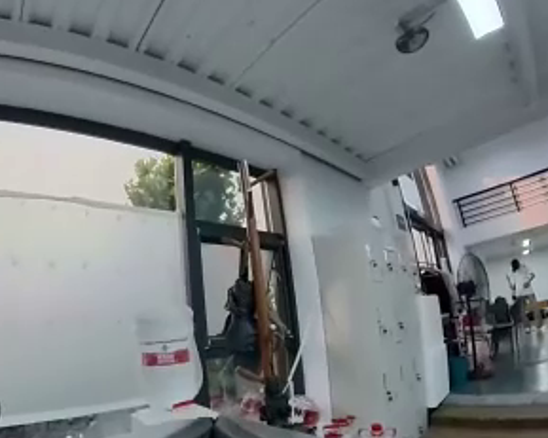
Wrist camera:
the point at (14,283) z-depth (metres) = 1.07
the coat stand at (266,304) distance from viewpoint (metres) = 0.79
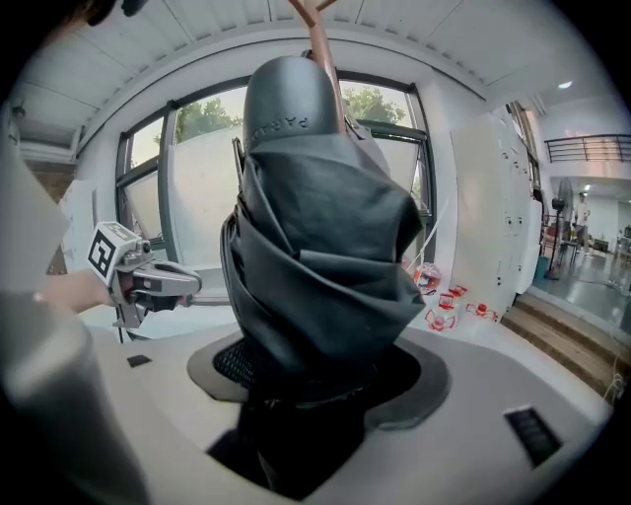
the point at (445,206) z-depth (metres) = 1.07
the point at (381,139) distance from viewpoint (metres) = 1.13
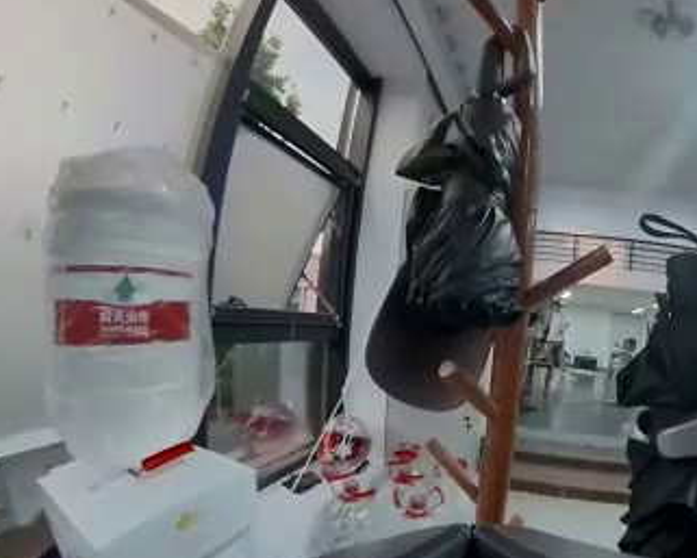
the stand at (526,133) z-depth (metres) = 0.29
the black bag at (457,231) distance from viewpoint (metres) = 0.24
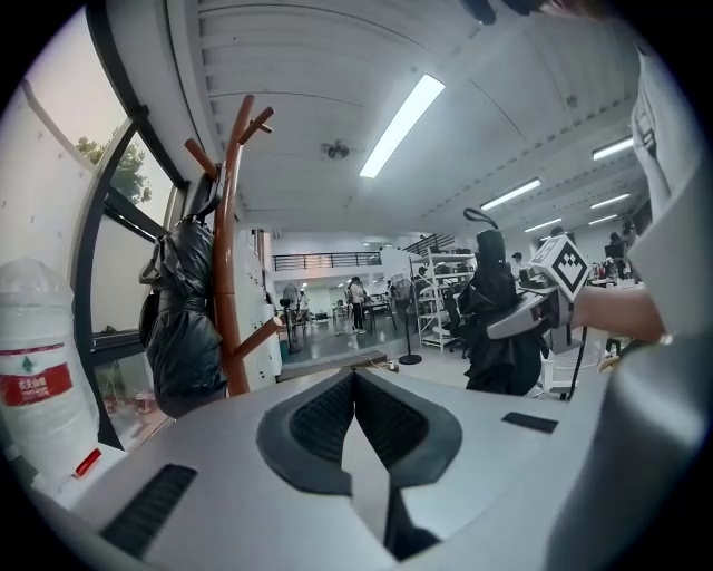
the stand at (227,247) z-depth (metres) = 0.22
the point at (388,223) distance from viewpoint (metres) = 3.38
